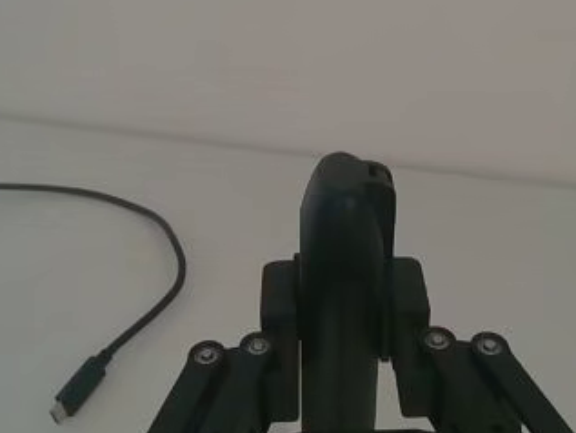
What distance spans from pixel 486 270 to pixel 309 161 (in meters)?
0.175

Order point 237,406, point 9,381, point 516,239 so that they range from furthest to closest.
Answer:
point 516,239, point 9,381, point 237,406

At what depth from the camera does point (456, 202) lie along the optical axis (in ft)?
1.678

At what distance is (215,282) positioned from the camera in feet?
1.415

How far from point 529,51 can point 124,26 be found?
1.037 ft

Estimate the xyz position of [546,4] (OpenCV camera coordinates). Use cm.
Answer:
(18.3, -15.0, 48.9)

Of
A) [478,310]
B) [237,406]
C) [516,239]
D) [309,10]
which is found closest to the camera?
[237,406]

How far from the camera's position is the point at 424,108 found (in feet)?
1.815

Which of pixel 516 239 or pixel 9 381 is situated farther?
pixel 516 239

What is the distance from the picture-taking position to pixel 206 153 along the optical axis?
56.0cm

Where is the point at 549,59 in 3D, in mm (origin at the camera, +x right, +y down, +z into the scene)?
(193, -116, 511)

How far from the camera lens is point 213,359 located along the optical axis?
150 mm

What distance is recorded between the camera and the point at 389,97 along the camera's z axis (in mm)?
555

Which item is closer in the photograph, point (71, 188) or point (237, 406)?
point (237, 406)

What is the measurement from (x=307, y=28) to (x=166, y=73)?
0.419 feet

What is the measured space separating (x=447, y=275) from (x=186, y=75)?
0.278 meters

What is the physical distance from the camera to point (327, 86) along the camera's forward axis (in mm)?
561

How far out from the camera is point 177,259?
1.466ft

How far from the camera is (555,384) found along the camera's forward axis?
0.358m

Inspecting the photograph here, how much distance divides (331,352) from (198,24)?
0.440 metres

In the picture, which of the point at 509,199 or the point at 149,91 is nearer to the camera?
the point at 509,199

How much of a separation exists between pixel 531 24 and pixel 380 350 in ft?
1.329

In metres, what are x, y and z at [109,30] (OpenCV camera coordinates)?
(-0.144, -0.151, 0.572)
